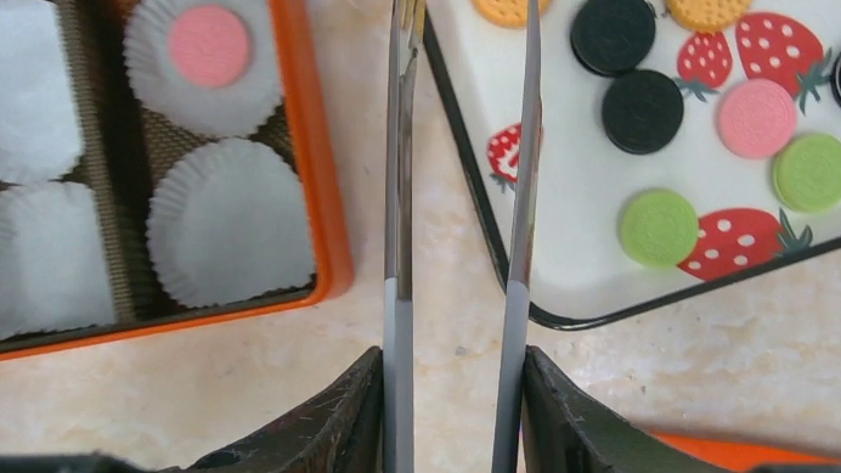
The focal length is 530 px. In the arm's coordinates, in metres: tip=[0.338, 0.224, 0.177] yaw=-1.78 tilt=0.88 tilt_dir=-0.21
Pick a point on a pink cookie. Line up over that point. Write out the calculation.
Pink cookie: pixel (758, 117)
Spot straight below the gripper: (462, 323)
Offset right in the image ≈ 0.169 m
Offset up in the image ≈ 0.119 m
Image right, in the arm's axes = (cos(yaw), sin(yaw)) = (cos(-1.78), sin(-1.78)) = (-0.208, -0.978)
Image up, in the arm's axes = (-sin(yaw), cos(yaw)) = (0.978, -0.208)
Move = offset right × image right + offset up × image up = 0.169 × (-0.208, -0.978) + 0.119 × (0.978, -0.208) = (0.081, -0.190) m
Goal = tip + move = (0.338, 0.224) + (0.081, -0.190) = (0.419, 0.034) m
Distance to move = √(0.081² + (-0.190)²) = 0.207 m
Lined up to begin with (within 0.02 m)? 0.207 ≥ 0.02, so no
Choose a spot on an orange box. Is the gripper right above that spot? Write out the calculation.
Orange box: pixel (96, 20)
Spot straight below the gripper: (462, 323)
Offset right in the image ≈ -0.190 m
Offset up in the image ≈ 0.159 m
Image right, in the arm's axes = (cos(yaw), sin(yaw)) = (cos(-1.78), sin(-1.78)) = (-0.208, -0.978)
Image up, in the arm's axes = (-sin(yaw), cos(yaw)) = (0.978, -0.208)
Move = offset right × image right + offset up × image up = -0.190 × (-0.208, -0.978) + 0.159 × (0.978, -0.208) = (0.195, 0.153) m
Goal = tip + move = (0.338, 0.224) + (0.195, 0.153) = (0.533, 0.377) m
Distance to move = √(0.195² + 0.153²) = 0.248 m
Lined up (within 0.02 m)? 0.248 ≥ 0.02, so no
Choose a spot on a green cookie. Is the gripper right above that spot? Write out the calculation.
Green cookie: pixel (658, 220)
Spot straight below the gripper: (462, 323)
Offset right in the image ≈ 0.111 m
Offset up in the image ≈ 0.059 m
Image right, in the arm's axes = (cos(yaw), sin(yaw)) = (cos(-1.78), sin(-1.78)) = (-0.208, -0.978)
Image up, in the arm's axes = (-sin(yaw), cos(yaw)) = (0.978, -0.208)
Move = offset right × image right + offset up × image up = 0.111 × (-0.208, -0.978) + 0.059 × (0.978, -0.208) = (0.035, -0.121) m
Goal = tip + move = (0.338, 0.224) + (0.035, -0.121) = (0.373, 0.103) m
Distance to move = √(0.035² + (-0.121)²) = 0.126 m
Lined up (within 0.02 m)? 0.126 ≥ 0.02, so no
